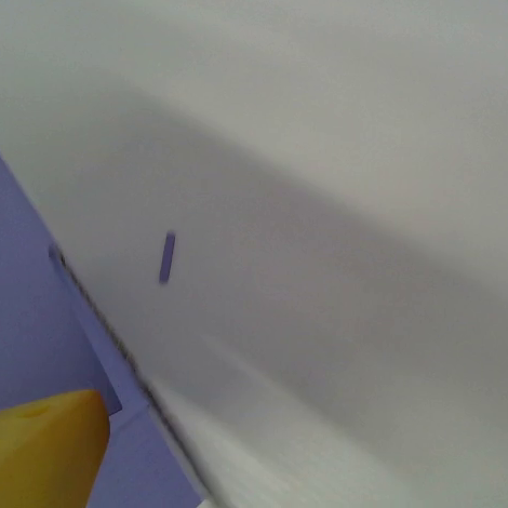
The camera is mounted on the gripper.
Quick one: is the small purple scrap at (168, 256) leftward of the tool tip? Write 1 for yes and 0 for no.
1
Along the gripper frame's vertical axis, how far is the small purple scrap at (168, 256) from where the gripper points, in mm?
It's 54 mm down.
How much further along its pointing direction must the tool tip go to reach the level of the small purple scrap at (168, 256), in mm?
About 179 mm, forward only.
